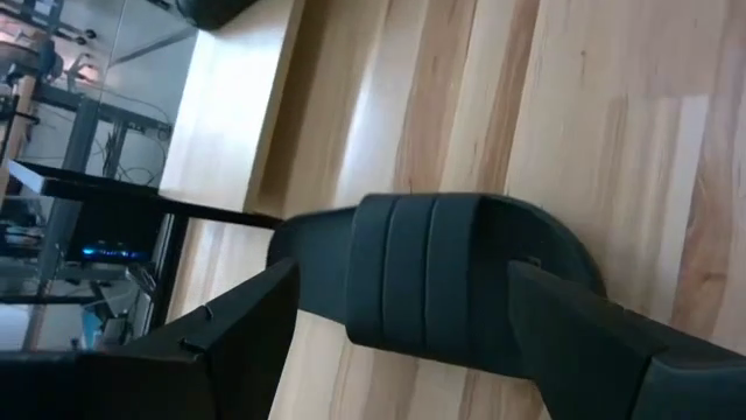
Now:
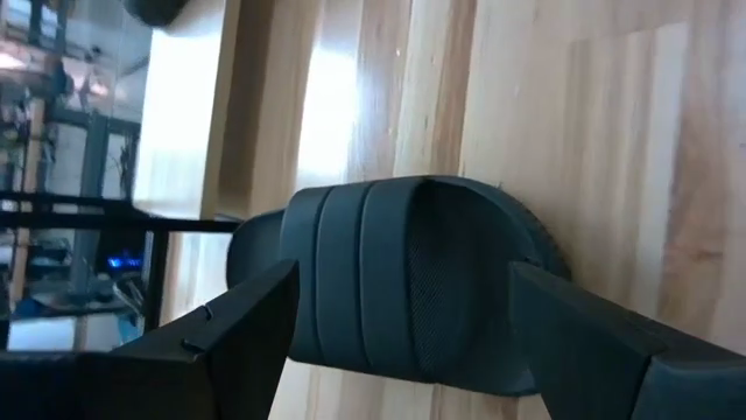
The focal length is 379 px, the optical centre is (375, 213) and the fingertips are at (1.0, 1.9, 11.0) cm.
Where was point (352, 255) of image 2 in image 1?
[420, 254]
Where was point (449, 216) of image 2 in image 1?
[501, 229]
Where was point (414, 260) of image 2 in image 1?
[476, 262]
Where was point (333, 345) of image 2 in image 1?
[396, 331]
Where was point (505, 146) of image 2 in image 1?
[548, 174]
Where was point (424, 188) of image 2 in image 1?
[482, 204]
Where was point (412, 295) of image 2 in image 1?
[472, 291]
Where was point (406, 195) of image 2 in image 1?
[471, 209]
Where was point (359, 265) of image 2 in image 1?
[425, 263]
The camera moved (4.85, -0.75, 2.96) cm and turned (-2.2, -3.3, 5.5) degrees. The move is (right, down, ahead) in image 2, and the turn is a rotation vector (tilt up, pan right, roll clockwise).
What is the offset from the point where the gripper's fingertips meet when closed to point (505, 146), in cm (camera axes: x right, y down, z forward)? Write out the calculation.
Match in image 1: (548, 174)
Lens distortion: small
Without the rotation = (548, 174) rotated by (2.2, 3.3, -5.5) degrees = (571, 140)
Parallax in x = 571 - 505 = 66 px
Pixels from centre = 571 - 375 = 196 px
Depth = (focal length * move right - pixels from centre * move ahead) / parallax = (379 * 4.85 - 196 * 2.96) / 66 = (1838.15 - 580.16) / 66 = 1257.99 / 66 = 19.1 cm
Right of the camera = (x - centre x) * depth / focal length = (505 - 375) * 19.1 / 379 = 6.6 cm
Down from the camera = (y - centre y) * depth / focal length = (146 - 213) * 19.1 / 379 = -3.4 cm
Offset = (right, down, depth) - fingertips = (6.6, -3.4, 19.1) - (1.0, 1.9, 11.0) = (5.6, -5.3, 8.1) cm
Is that point where the fingertips would close? no
